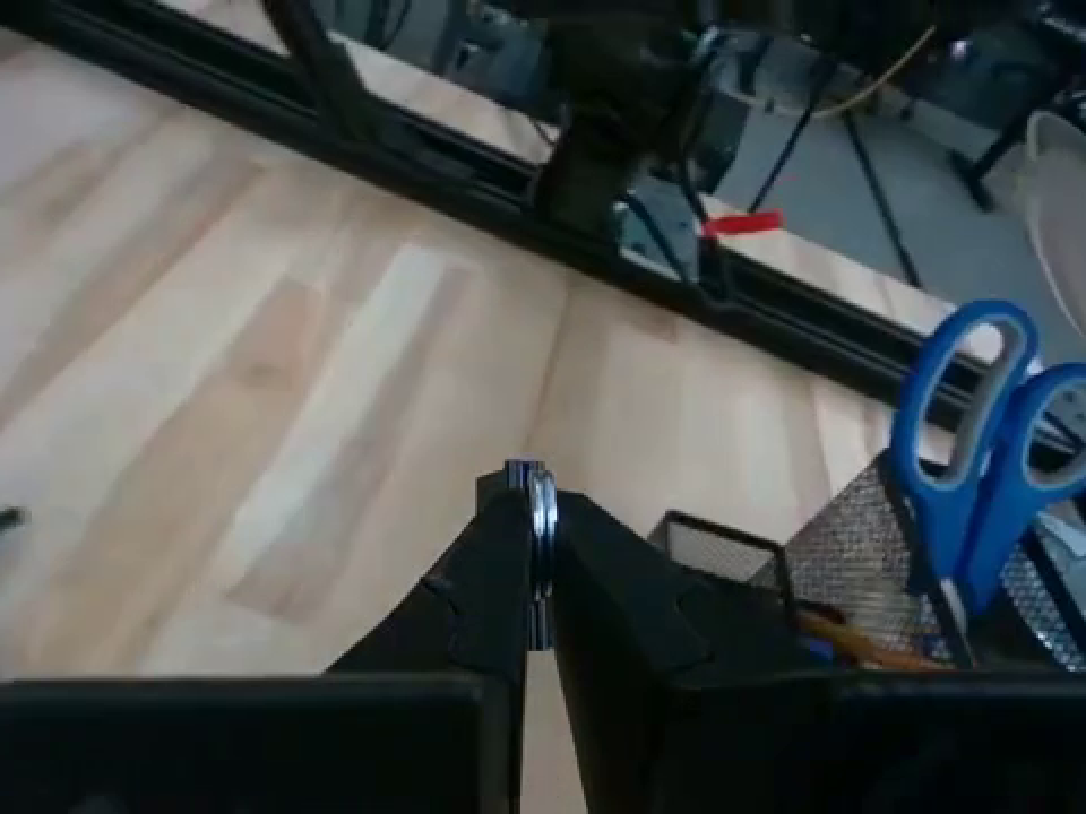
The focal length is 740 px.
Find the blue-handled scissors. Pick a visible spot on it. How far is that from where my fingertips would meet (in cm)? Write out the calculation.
Where the fingertips would meet: pixel (551, 526), depth ≈ 10.9 cm
Blue-handled scissors: pixel (978, 505), depth ≈ 24.4 cm
Forward = object depth - fingertip depth = 24.4 - 10.9 = 13.5 cm
Right of the fingertips ≈ 15.7 cm
Down from the fingertips ≈ 1.6 cm
Distance = sqrt(forward^2 + right^2 + down^2) = sqrt(13.5^2 + 15.7^2 + 1.6^2) = 20.8 cm
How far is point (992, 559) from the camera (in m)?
0.24
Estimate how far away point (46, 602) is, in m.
0.23
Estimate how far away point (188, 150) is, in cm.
41.0
